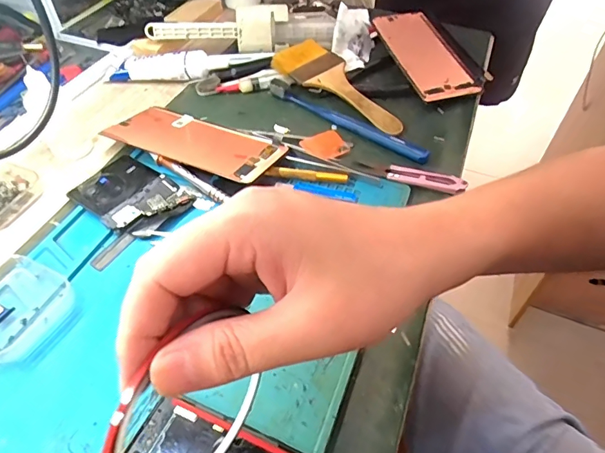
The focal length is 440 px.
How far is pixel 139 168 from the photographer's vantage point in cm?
39.3

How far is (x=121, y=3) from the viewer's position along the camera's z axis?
61.1 cm

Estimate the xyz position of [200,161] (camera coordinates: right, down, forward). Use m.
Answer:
(-0.086, -0.055, 0.378)

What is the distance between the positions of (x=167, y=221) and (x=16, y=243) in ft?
0.377

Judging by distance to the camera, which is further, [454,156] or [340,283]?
[454,156]

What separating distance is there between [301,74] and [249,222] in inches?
14.18

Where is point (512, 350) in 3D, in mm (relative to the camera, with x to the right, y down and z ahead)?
(573, 338, 1193)

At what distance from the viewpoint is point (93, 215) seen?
1.178ft

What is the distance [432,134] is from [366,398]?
0.887ft

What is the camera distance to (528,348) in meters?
1.174

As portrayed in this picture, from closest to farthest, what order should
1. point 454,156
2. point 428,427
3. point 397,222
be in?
point 397,222 < point 454,156 < point 428,427

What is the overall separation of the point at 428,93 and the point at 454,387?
1.114 feet

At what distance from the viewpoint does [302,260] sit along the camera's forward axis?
0.159m

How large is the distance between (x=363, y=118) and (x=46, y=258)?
11.94 inches

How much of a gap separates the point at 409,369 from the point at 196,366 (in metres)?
0.169

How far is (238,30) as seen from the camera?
50.6 centimetres

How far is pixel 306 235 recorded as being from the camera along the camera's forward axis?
0.160m

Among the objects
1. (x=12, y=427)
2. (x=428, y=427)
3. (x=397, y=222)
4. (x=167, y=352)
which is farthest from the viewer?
(x=428, y=427)

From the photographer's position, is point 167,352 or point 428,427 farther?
point 428,427

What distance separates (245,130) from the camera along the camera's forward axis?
0.424 meters

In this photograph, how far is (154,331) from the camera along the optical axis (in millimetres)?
160

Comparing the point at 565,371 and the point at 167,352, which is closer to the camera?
the point at 167,352

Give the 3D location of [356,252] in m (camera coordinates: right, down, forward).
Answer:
(0.020, 0.010, 0.163)
